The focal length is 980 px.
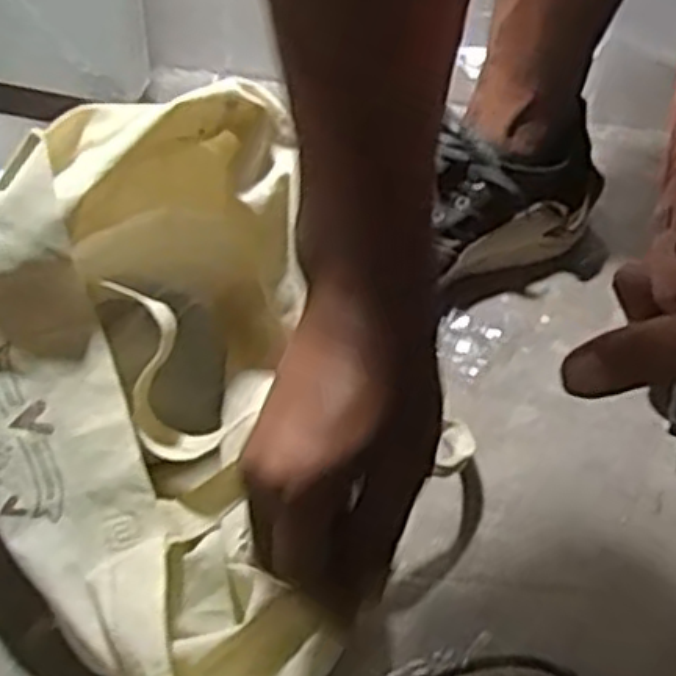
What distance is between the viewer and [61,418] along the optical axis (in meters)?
0.532

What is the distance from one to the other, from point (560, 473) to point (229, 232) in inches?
10.77

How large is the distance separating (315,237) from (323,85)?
2.42 inches

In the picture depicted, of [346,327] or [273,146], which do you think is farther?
[273,146]

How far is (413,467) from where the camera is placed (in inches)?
16.21

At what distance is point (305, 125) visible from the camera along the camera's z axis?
411 millimetres

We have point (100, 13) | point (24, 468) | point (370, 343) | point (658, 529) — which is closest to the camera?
point (370, 343)

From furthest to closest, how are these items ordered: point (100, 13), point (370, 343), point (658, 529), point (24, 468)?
point (100, 13) > point (658, 529) > point (24, 468) > point (370, 343)

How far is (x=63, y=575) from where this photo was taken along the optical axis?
51.8cm

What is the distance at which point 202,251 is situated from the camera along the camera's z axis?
0.628m

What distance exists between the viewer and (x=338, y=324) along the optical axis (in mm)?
407

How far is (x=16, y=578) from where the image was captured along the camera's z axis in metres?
0.588

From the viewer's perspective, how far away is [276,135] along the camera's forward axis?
549 mm

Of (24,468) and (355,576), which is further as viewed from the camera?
(24,468)

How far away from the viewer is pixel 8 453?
1.726 feet

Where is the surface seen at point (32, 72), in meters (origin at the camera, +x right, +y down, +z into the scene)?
(-0.247, -0.213, 0.807)

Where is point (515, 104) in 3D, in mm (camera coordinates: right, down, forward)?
(120, -157, 672)

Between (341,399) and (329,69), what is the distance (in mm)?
134

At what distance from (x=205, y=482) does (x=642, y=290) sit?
0.962 feet

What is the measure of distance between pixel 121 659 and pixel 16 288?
200 millimetres

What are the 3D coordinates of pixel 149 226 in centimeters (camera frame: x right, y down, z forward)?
(-11.6, -6.8, 60.7)

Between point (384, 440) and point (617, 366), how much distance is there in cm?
9.6
